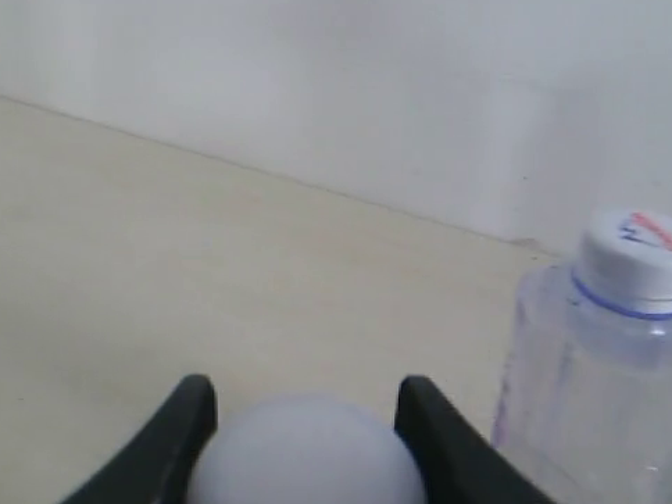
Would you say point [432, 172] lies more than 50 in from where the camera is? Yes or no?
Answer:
no
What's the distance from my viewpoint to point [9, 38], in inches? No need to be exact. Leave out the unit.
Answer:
33
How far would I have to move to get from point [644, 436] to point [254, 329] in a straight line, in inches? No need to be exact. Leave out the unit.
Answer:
13
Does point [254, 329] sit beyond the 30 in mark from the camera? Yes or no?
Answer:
no
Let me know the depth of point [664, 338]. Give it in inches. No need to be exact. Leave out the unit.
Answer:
8
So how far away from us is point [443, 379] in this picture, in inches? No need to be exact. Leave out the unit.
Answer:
19
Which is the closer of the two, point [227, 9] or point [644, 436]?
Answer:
point [644, 436]
